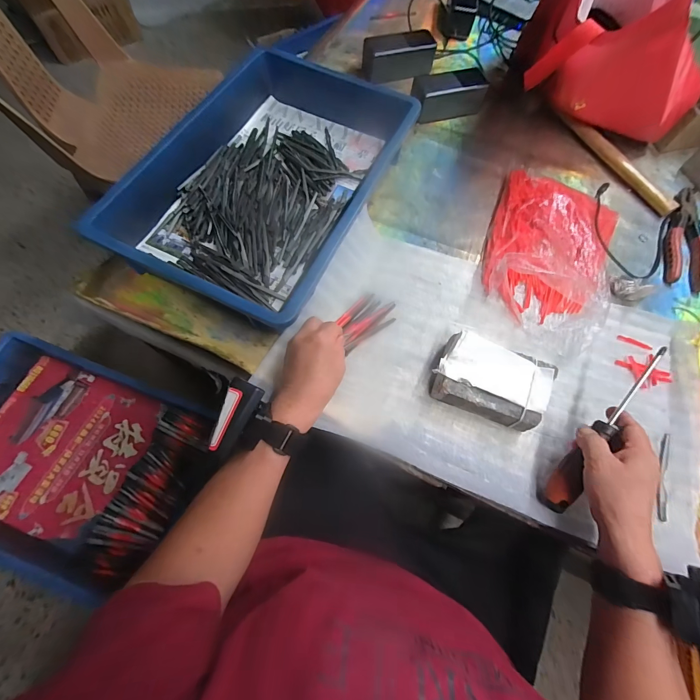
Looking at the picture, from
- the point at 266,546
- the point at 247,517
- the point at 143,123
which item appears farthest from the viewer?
the point at 143,123

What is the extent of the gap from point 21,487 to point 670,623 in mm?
832

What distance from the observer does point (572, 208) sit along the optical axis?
0.498 meters

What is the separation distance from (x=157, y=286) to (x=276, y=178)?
23.8 centimetres

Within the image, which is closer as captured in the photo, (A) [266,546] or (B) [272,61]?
(A) [266,546]

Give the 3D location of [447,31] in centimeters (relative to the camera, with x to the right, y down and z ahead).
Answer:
(19.8, -64.8, 69.6)

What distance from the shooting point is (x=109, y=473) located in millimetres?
570

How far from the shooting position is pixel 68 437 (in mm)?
584

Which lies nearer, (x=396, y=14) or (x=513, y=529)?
(x=513, y=529)

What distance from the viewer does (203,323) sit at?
0.435 meters

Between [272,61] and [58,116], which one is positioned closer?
[272,61]

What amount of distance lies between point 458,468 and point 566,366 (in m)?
0.205

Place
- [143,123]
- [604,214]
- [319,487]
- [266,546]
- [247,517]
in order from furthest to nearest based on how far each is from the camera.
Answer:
[143,123] → [604,214] → [319,487] → [266,546] → [247,517]

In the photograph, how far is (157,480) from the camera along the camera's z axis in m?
0.523

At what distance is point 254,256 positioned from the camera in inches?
18.50

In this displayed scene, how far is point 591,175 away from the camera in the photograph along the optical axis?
0.599 meters

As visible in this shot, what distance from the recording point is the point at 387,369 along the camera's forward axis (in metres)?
0.430

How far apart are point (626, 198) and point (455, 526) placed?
0.601m

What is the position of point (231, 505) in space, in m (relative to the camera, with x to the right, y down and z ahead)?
(-0.100, 0.130, 0.285)

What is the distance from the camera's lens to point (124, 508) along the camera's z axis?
502 millimetres

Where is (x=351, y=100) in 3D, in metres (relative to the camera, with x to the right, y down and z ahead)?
(0.003, -0.412, 0.564)

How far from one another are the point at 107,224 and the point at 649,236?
789 millimetres

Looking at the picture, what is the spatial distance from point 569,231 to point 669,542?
1.296 feet
